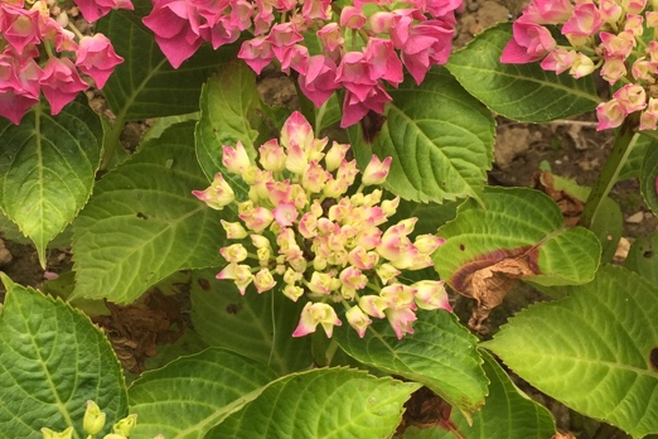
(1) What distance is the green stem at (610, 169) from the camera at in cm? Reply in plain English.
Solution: Estimated at 77.6 centimeters.
